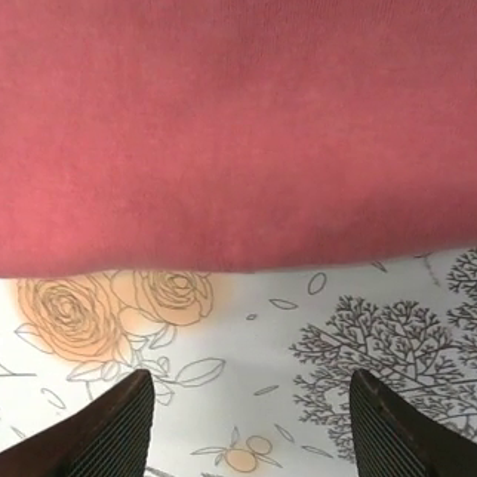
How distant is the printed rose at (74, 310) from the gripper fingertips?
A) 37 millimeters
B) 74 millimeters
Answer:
B
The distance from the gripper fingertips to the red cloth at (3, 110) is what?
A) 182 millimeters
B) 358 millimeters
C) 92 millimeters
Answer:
C
